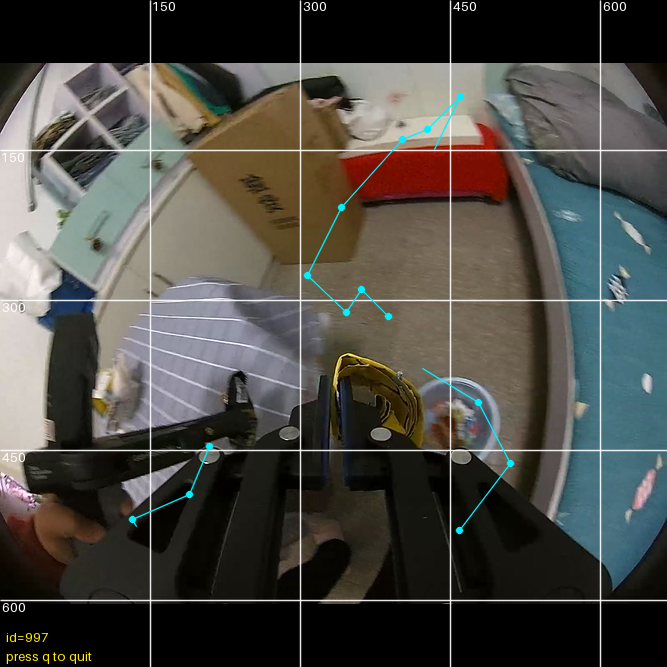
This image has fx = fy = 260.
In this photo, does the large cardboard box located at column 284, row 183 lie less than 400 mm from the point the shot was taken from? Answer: no
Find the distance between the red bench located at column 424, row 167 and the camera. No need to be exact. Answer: 987 mm
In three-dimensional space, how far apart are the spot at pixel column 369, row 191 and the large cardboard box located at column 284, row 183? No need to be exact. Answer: 520 mm
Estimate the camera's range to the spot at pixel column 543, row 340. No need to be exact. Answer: 721 mm
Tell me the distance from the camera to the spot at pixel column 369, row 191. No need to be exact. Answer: 1208 mm
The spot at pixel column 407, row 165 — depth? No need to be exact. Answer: 1005 mm
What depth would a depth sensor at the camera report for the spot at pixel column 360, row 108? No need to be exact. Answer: 929 mm
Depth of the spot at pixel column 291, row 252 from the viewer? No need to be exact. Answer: 1306 mm
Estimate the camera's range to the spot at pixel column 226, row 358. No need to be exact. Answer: 305 mm
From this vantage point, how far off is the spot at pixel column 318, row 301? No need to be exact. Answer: 1219 mm
